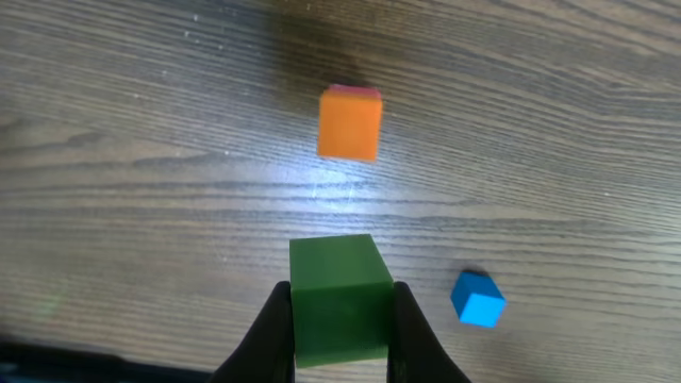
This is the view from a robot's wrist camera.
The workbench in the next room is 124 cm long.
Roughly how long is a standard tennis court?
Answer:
A standard tennis court is about 23.8 metres long.
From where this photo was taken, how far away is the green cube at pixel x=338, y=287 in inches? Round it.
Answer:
In this image, the depth of the green cube at pixel x=338, y=287 is roughly 3 inches.
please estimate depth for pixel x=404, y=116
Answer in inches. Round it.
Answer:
The camera sees pixel x=404, y=116 at a depth of 9 inches.
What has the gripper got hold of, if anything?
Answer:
A green block
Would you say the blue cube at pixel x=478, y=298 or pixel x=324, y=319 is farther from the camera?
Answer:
For the blue cube at pixel x=478, y=298 versus pixel x=324, y=319, the deeper object is the blue cube at pixel x=478, y=298.
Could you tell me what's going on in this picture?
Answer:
A gripper with dark fingers is over a wood-grain surface scattered with a few colourful blocks, one of which is between its fingers.
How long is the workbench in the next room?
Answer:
The workbench in the next room is 124 cm long.
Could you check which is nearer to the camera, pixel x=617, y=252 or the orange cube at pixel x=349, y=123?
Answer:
For pixel x=617, y=252 versus the orange cube at pixel x=349, y=123, closer to the camera is the orange cube at pixel x=349, y=123.
